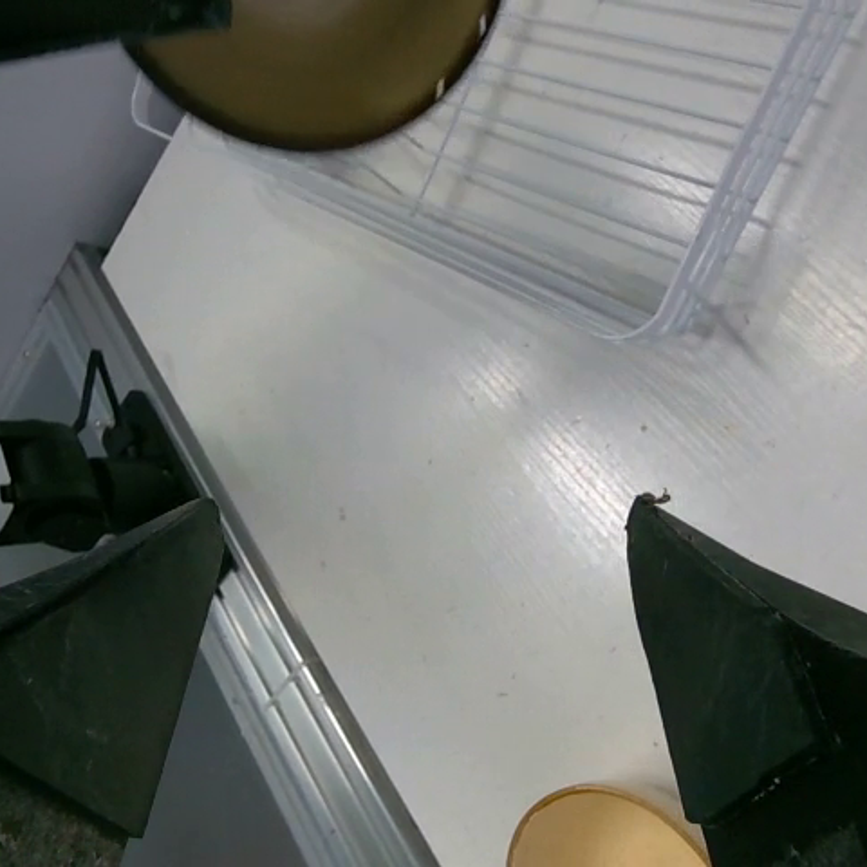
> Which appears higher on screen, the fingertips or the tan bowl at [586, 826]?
The fingertips.
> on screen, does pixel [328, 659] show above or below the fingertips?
Below.
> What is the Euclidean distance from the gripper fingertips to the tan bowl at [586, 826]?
~0.284 m.
